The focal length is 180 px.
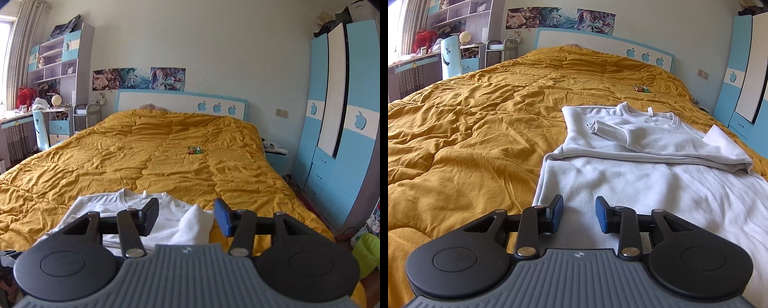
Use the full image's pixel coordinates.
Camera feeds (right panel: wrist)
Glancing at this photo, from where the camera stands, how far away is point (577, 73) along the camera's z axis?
118.1cm

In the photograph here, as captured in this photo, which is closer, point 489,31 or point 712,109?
point 489,31

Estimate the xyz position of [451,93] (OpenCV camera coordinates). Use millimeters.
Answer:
(-404, -210, 431)

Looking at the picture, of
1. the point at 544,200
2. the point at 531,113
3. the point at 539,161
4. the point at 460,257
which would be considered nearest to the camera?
the point at 460,257

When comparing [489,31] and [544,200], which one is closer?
[544,200]

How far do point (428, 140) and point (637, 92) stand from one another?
109.5 centimetres

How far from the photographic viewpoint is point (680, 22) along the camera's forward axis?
4.422 ft

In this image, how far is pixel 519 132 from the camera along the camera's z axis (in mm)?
278

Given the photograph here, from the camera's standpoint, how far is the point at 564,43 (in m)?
1.61

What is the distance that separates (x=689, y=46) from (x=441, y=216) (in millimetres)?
2425

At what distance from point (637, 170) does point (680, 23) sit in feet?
7.37

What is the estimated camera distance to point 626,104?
49.0 centimetres

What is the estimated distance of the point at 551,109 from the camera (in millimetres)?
424

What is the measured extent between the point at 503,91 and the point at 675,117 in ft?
1.76

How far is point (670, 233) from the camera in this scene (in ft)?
0.22

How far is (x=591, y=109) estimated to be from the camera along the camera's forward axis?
45.6cm

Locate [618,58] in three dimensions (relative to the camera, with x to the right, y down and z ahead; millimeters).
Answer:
(361, -918, 1413)
